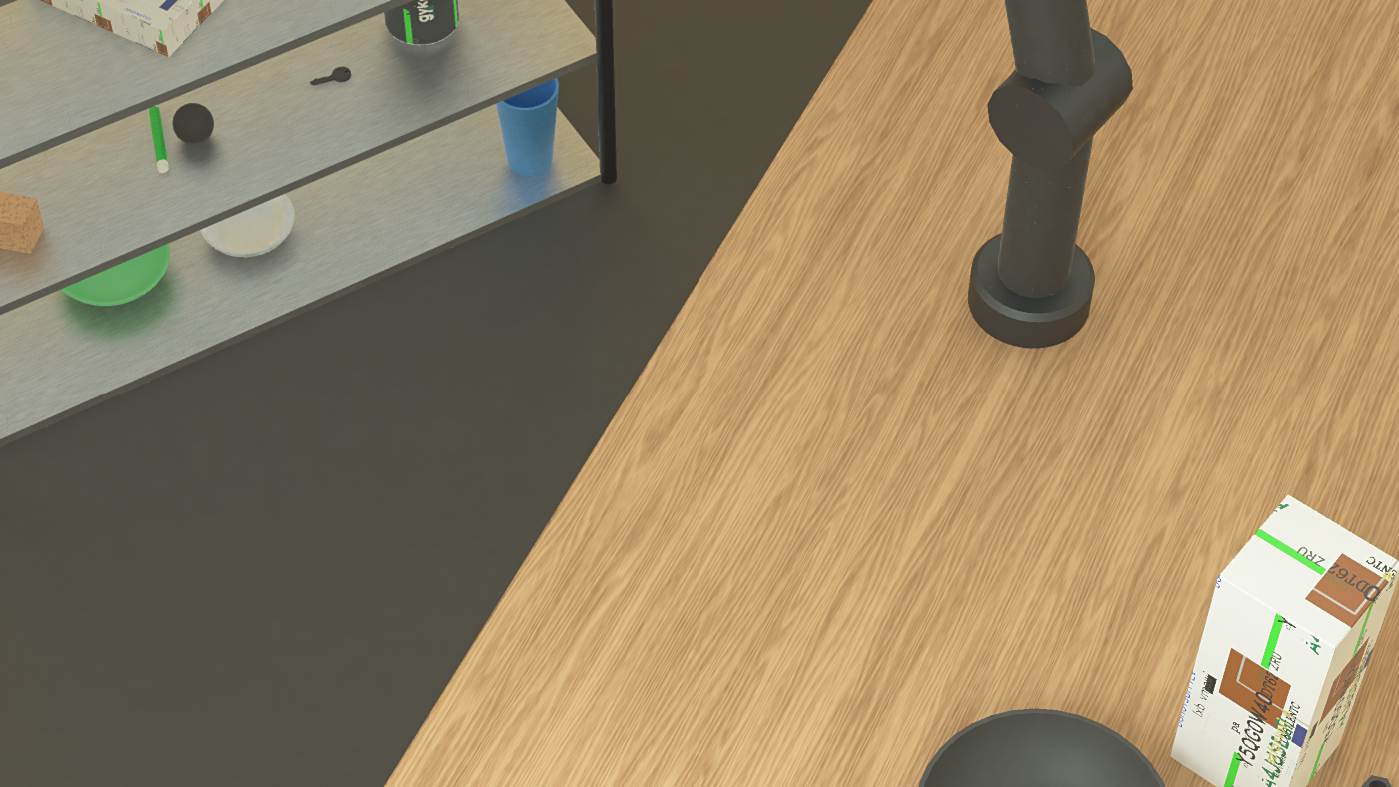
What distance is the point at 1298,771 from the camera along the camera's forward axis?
1.595 meters

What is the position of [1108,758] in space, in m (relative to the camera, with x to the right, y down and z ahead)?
(0.236, 0.211, 1.628)

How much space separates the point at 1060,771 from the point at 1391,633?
9.24 inches

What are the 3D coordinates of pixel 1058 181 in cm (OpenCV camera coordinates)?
(22.2, -13.1, 174.1)

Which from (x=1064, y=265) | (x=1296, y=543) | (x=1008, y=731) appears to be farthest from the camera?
(x=1064, y=265)

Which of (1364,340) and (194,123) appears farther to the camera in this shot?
(194,123)

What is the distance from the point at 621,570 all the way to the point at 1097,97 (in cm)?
40.8

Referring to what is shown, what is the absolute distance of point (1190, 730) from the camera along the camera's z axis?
162.5 centimetres

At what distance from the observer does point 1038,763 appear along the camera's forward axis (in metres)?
1.639

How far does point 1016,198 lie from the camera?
1.770m

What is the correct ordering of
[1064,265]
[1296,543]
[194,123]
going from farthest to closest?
[194,123] > [1064,265] > [1296,543]

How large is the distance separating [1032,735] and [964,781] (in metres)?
0.048

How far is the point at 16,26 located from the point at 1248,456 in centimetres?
130.8

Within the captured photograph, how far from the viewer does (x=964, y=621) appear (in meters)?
1.716

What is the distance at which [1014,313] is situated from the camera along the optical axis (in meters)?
1.823

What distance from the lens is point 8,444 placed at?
2.749 m

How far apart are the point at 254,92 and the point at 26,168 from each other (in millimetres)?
233

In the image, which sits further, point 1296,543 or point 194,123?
point 194,123

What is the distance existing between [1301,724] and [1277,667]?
4.2 cm

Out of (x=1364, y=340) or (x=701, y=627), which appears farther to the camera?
(x=1364, y=340)

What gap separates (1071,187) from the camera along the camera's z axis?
68.87 inches

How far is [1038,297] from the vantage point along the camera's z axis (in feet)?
5.998

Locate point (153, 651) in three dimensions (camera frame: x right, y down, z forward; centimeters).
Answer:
(-50.4, 23.8, 260.3)
